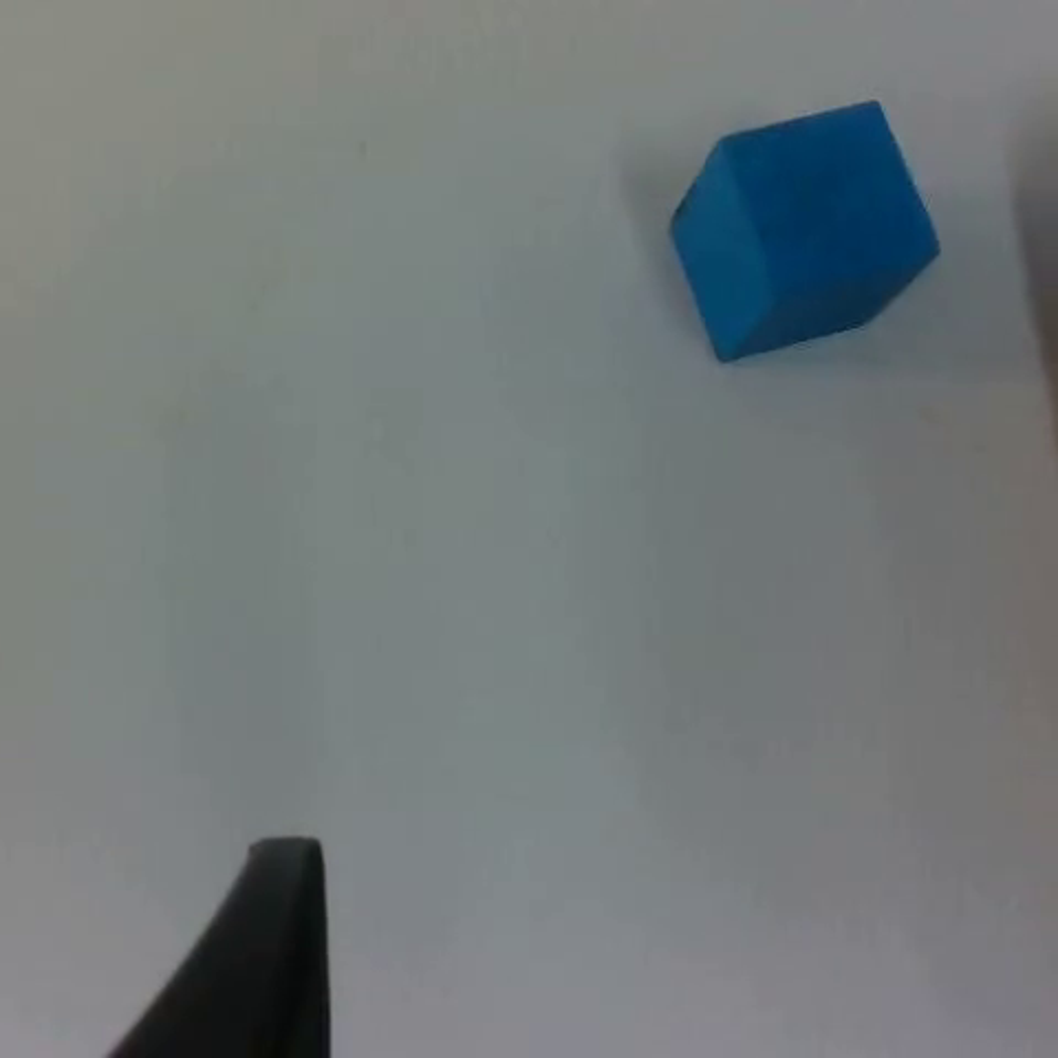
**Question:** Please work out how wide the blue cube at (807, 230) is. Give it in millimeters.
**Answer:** 70 millimeters

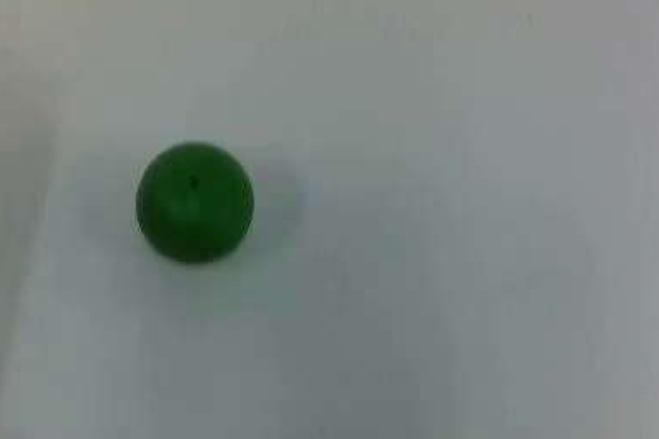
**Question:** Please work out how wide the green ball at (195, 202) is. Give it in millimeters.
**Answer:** 44 millimeters

